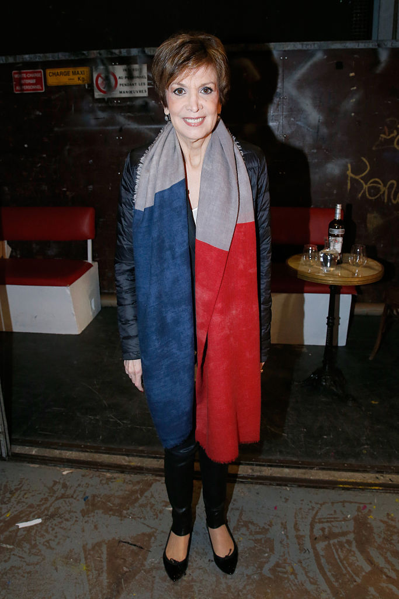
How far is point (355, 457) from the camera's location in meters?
2.34

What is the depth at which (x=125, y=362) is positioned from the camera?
1702 millimetres

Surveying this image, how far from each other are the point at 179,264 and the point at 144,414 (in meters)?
1.58

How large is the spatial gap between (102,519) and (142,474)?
31 cm

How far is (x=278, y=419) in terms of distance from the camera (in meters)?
2.68

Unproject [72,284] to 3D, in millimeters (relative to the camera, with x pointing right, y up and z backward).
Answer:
(-1074, 126, -3680)

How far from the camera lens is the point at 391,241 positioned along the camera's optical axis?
4051 mm

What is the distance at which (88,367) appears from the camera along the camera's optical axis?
10.9 ft

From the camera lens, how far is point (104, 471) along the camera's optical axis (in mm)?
2270

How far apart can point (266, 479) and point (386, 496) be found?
0.57m

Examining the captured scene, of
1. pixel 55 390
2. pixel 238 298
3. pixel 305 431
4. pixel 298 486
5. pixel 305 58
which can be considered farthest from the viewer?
pixel 305 58

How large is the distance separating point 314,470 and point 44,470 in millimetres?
1417

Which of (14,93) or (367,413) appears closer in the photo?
(367,413)

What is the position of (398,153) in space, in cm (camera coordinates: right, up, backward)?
(175, 128, -382)

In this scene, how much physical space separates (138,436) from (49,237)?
2.38 meters

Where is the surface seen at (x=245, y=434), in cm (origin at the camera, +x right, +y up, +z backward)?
(18, -55, -176)

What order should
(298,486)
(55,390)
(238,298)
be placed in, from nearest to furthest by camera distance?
(238,298)
(298,486)
(55,390)

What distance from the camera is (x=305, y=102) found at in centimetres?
380

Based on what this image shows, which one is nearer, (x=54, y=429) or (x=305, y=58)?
(x=54, y=429)

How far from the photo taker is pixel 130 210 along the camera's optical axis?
59.4 inches

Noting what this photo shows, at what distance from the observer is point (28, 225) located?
4.16m

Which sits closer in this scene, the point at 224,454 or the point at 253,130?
the point at 224,454

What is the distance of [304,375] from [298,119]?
2.25 m
